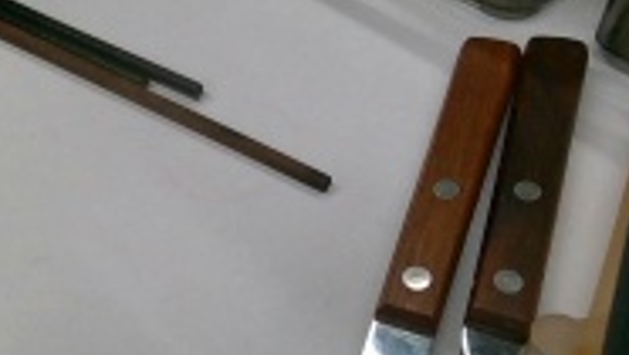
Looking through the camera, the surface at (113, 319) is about 17 cm away.
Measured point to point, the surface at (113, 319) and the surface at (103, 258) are 2 cm apart.
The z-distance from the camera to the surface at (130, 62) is 22 cm.
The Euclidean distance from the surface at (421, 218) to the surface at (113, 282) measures 7 cm.
